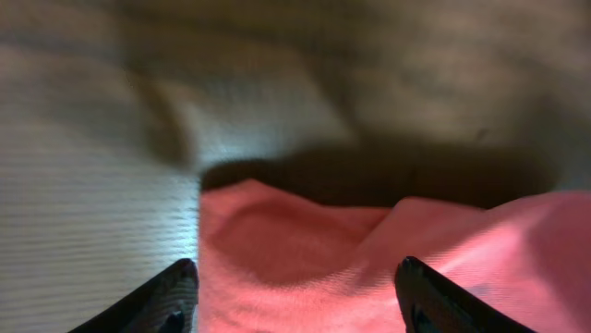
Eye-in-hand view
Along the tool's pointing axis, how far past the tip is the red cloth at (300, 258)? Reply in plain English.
The forward offset of the red cloth at (300, 258) from the gripper's fingertips along the tool axis is 1.9 cm.
